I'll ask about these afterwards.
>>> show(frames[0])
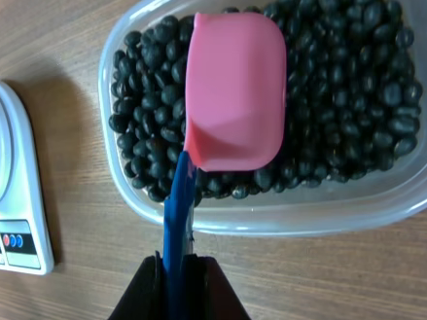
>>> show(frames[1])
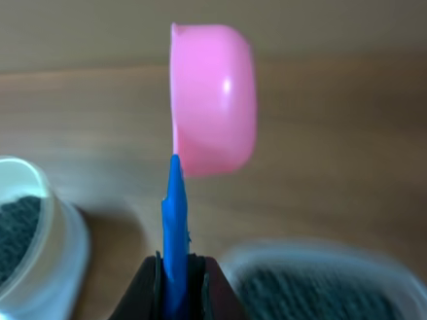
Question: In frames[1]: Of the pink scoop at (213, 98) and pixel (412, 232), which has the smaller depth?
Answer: The pink scoop at (213, 98)

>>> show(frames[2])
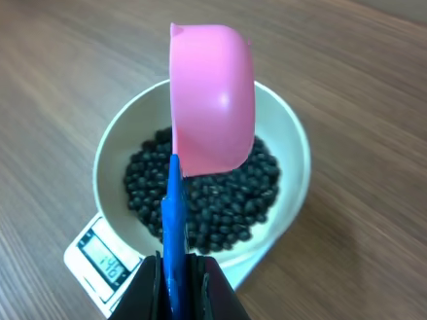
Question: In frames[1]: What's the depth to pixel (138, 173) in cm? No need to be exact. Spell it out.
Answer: Forty-two centimetres

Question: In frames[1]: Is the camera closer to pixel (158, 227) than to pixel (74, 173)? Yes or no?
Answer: Yes

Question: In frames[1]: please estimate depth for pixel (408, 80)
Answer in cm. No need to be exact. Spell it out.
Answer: Forty-one centimetres

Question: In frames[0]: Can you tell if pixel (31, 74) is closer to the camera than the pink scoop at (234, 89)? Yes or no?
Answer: No

